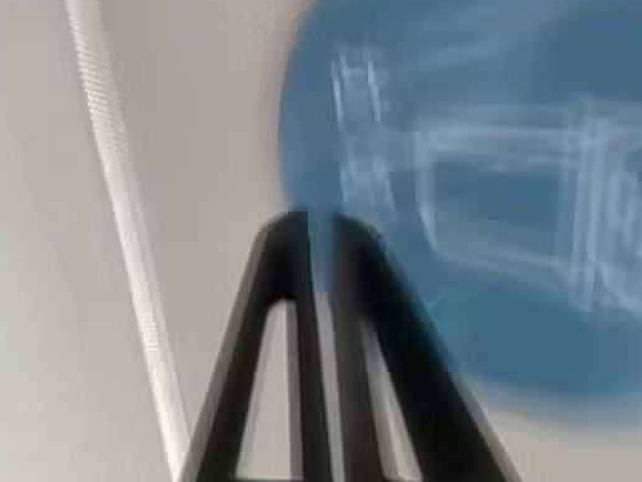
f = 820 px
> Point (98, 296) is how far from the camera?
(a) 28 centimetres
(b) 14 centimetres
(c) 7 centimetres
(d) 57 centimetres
(a) 28 centimetres
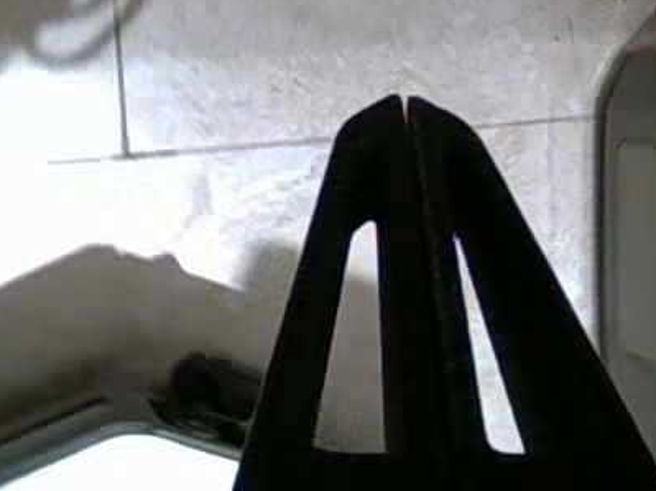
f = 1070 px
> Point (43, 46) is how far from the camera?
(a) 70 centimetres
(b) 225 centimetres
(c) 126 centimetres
(a) 70 centimetres
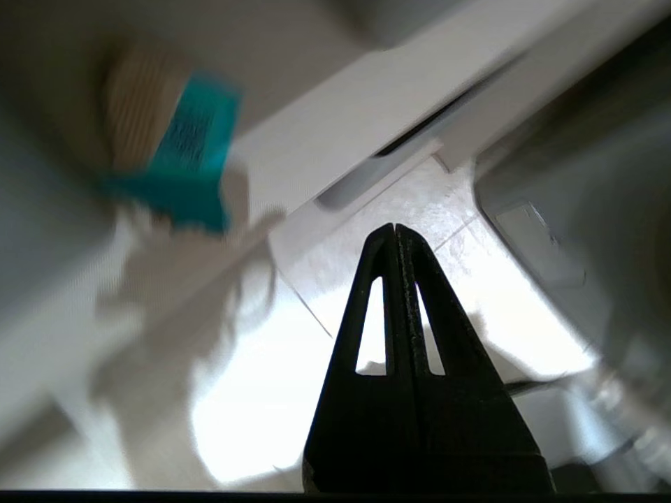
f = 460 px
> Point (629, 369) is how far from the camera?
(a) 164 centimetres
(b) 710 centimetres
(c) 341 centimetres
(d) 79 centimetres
(d) 79 centimetres
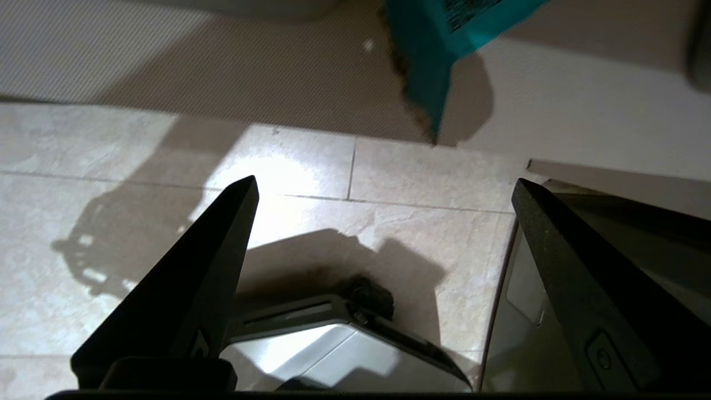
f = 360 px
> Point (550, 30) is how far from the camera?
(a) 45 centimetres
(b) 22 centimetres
(b) 22 centimetres
